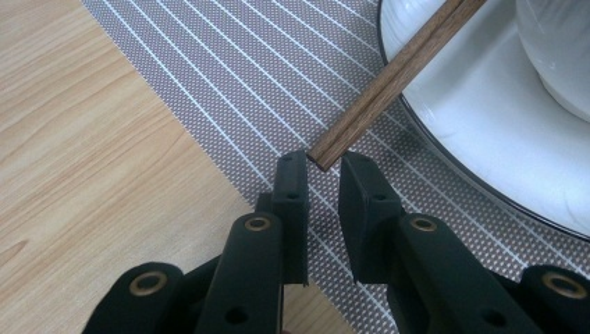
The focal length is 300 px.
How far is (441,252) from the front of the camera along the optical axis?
6.1 centimetres

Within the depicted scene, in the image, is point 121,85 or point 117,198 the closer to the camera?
point 117,198

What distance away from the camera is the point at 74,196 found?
143mm

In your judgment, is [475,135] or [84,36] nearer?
[475,135]

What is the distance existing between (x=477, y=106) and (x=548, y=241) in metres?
0.06

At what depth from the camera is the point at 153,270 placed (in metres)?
0.06

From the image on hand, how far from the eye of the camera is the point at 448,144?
0.12 metres

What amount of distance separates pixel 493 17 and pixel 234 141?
0.14m

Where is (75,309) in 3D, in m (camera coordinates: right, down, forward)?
(-0.089, 0.059, 0.122)

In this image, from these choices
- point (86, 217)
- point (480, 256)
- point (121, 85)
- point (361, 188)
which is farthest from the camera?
point (121, 85)

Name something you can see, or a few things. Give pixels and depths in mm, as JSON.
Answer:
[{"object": "chopsticks", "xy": [388, 80], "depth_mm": 103}]

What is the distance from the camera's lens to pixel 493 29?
14.6 cm

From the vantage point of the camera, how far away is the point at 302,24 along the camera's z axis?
17.0 centimetres

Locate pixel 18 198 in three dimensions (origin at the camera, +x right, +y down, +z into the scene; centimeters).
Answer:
(-13.4, 1.5, 14.6)

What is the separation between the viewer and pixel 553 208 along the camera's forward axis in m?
0.11

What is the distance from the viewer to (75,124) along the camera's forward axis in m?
0.16

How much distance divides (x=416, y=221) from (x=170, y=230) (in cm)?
10.3

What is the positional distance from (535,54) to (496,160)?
0.04m
